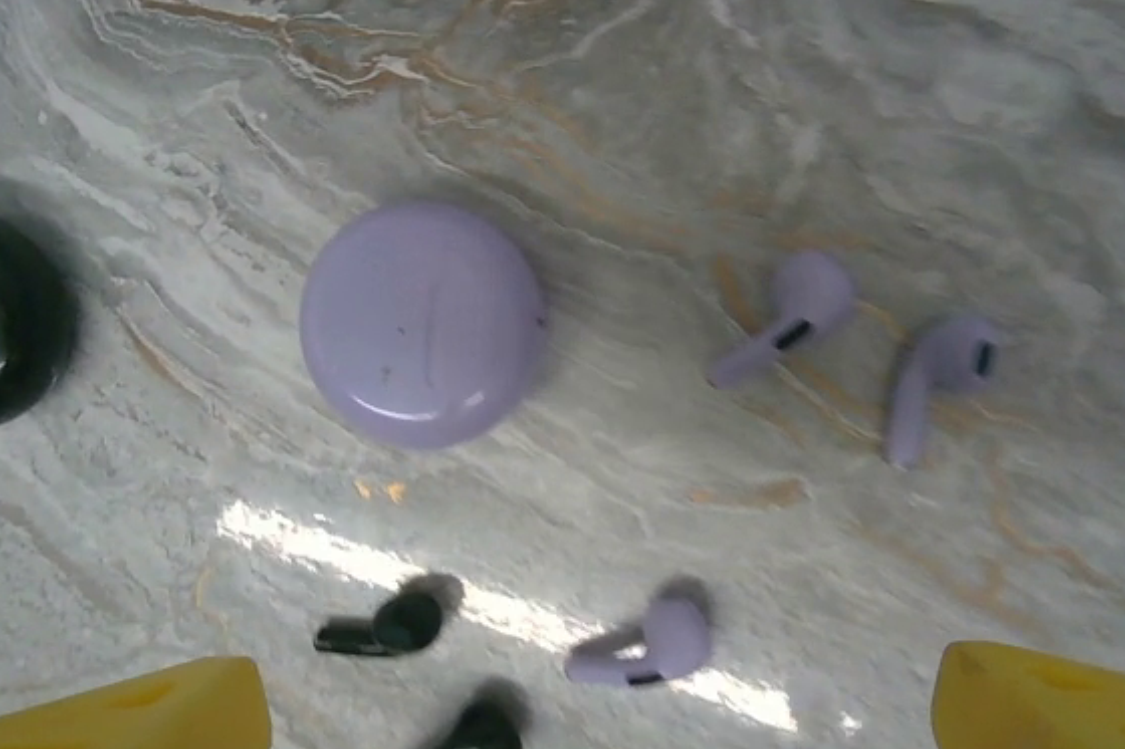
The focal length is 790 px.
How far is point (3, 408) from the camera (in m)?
0.17
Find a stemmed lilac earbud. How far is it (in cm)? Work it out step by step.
Pixel: (676, 629)
Edge pixels: (595, 683), (704, 618)
Size in pixels = √((704 - 595)² + (683 - 618)²) = 127 px
True size ≈ 2.7 cm
Distance = focal length · true size / size in pixels = 790 · 2.7 / 127 = 16.8 cm
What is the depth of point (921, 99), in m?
0.15
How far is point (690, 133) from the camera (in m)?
0.16
